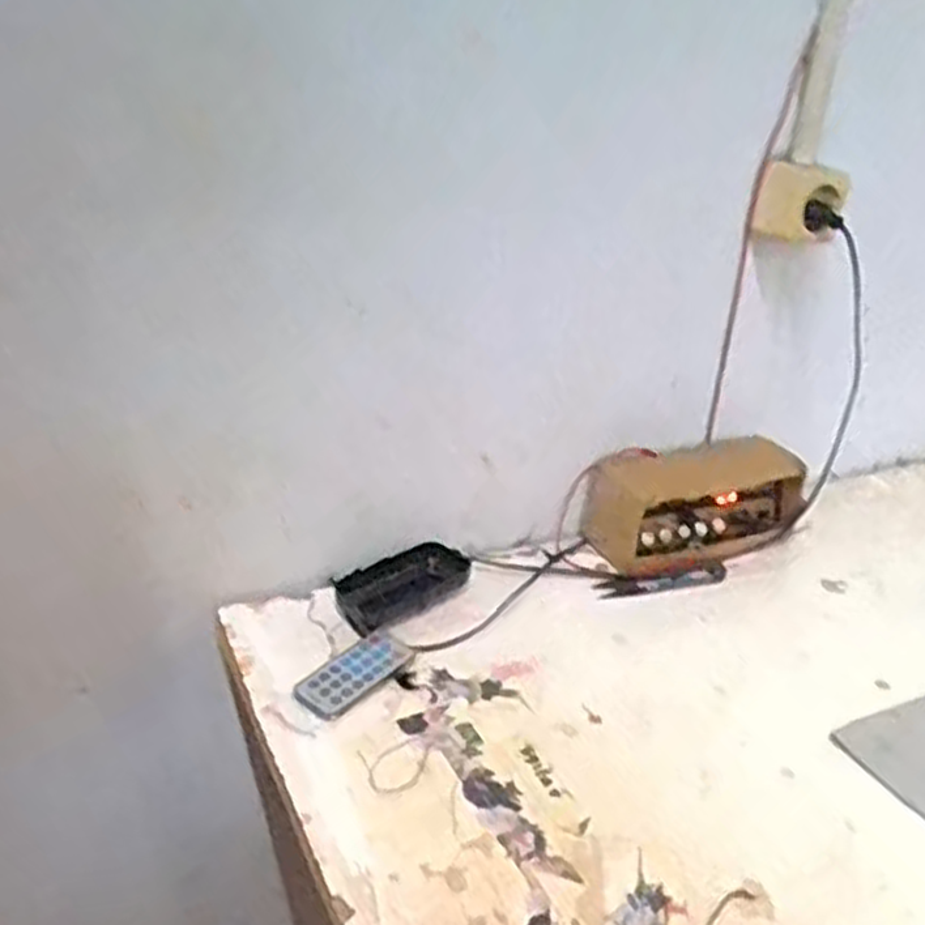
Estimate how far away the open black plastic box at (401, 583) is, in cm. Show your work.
Edge pixels: (341, 613), (469, 559)
True size across the view ≈ 11.0 cm
Size in pixels = sqrt((469 - 341)^2 + (613 - 559)^2) = 139 px
Focal length ≈ 960 px
Distance from the camera = focal length * true size / size in pixels = 960 * 11.0 / 139 = 76.0 cm
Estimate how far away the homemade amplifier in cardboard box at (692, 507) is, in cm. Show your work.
Edge pixels: (579, 524), (802, 498)
True size across the view ≈ 19.8 cm
Size in pixels = sqrt((802 - 579)^2 + (524 - 498)^2) = 225 px
Distance from the camera = focal length * true size / size in pixels = 960 * 19.8 / 225 = 84.5 cm
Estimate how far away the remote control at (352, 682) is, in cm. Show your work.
Edge pixels: (306, 708), (399, 641)
True size across the view ≈ 8.0 cm
Size in pixels = sqrt((399 - 306)^2 + (708 - 641)^2) = 115 px
Distance from the camera = focal length * true size / size in pixels = 960 * 8.0 / 115 = 66.8 cm
